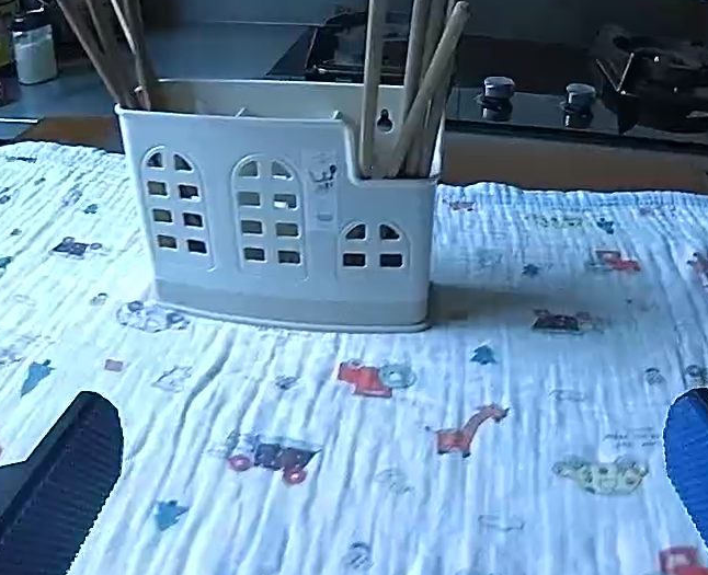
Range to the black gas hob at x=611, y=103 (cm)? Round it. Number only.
85
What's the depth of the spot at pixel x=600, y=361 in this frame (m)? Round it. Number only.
0.41
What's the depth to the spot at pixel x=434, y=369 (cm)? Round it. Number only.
40
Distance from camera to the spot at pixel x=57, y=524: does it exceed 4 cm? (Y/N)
Y
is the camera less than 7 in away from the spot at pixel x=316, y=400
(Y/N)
N
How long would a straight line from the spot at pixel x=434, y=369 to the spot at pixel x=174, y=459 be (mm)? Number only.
161
